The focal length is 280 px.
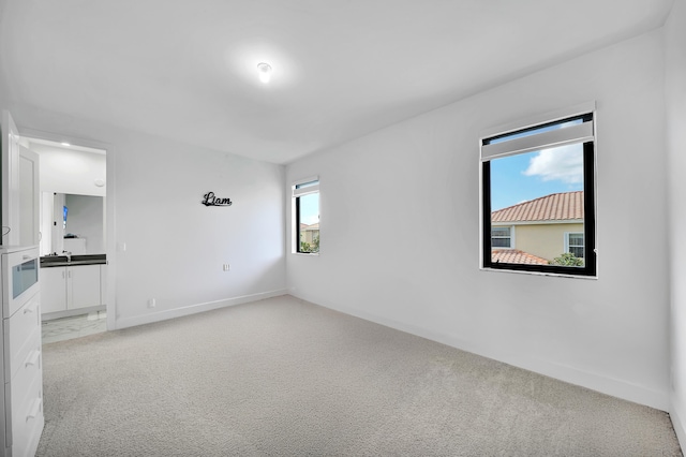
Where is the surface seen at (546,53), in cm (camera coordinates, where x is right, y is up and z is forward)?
(161, 139, 226)

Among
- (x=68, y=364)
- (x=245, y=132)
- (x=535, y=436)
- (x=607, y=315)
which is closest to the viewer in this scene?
(x=535, y=436)

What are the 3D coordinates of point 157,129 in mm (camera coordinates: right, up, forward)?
(-2487, 1326, 3809)

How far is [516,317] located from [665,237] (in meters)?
1.20

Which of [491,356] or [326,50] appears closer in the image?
[326,50]

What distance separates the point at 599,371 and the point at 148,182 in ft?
17.7

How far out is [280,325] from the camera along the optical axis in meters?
3.81

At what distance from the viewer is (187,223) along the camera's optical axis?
439 cm

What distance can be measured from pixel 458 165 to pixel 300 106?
6.06 ft

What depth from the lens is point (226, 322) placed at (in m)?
3.98

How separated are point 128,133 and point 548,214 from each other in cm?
505

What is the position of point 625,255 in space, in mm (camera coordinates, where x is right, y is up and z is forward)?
(2111, -204, 2129)

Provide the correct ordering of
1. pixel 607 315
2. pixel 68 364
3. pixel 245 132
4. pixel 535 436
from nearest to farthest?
1. pixel 535 436
2. pixel 607 315
3. pixel 68 364
4. pixel 245 132

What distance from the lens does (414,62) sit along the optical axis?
7.80 ft

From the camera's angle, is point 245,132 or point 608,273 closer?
point 608,273

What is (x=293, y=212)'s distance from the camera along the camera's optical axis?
5570mm

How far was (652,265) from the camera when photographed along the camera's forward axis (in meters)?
2.03

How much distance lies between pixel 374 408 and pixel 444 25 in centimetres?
272

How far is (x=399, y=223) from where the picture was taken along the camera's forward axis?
367cm

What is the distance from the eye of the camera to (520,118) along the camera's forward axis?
264cm

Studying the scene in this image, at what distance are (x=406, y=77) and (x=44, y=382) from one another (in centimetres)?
410

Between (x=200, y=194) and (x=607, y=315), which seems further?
(x=200, y=194)

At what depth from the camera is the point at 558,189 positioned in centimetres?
250
